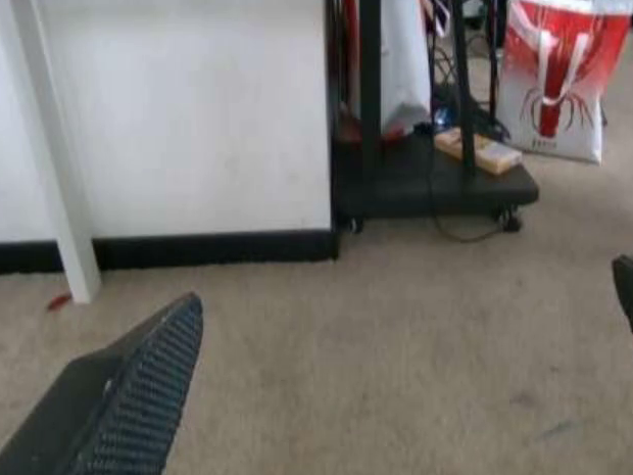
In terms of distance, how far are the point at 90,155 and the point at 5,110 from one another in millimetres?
139

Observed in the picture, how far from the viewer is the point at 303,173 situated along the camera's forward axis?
89.1 cm

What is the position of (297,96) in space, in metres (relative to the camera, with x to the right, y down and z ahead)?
(-0.027, -0.176, 0.843)

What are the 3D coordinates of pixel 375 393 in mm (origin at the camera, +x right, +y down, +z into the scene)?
(84, 162, 676)

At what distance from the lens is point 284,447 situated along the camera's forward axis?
2.028ft

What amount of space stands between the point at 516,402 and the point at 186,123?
24.34 inches

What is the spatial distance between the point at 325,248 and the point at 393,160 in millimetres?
252

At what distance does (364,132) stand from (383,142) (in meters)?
0.180

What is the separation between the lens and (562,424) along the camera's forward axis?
608 mm

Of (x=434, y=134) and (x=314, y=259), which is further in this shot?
(x=434, y=134)

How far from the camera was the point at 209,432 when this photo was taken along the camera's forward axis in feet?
2.120

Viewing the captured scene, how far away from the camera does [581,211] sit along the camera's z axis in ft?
3.413

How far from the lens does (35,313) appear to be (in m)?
0.874

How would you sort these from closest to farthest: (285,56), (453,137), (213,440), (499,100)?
(213,440), (285,56), (453,137), (499,100)

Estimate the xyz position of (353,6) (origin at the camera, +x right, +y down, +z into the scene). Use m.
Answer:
(0.082, -0.358, 1.032)

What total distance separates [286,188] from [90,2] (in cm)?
37.4

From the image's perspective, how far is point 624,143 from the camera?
4.374ft

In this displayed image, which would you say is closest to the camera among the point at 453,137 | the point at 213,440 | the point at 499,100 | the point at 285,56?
the point at 213,440

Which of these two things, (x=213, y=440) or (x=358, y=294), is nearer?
(x=213, y=440)

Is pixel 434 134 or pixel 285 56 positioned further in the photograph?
pixel 434 134

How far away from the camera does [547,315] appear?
778 millimetres

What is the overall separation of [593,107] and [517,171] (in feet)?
1.168

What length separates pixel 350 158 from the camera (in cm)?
108.6
